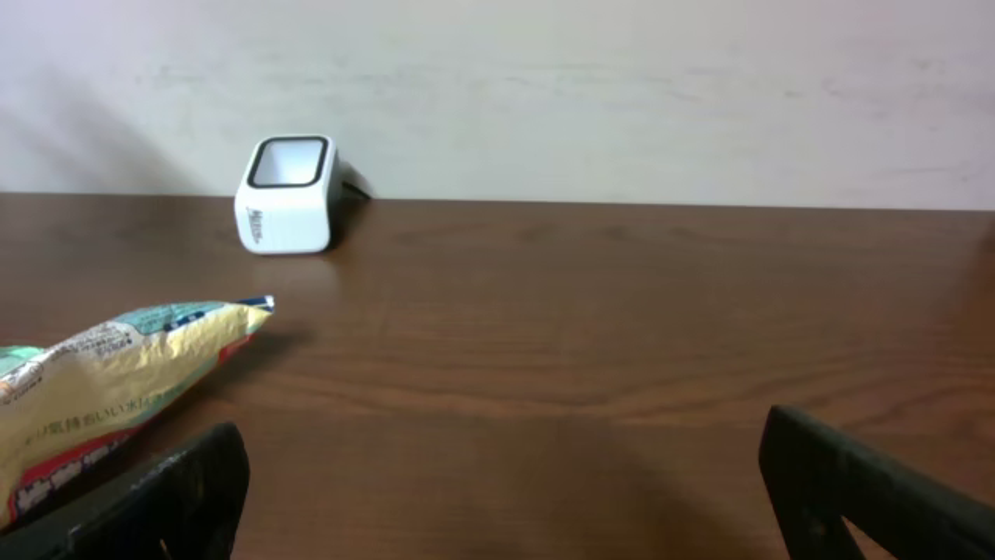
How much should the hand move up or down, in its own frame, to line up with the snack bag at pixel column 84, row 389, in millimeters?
82 mm down

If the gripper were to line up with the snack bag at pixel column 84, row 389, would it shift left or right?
Left

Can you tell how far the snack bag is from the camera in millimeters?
248 mm

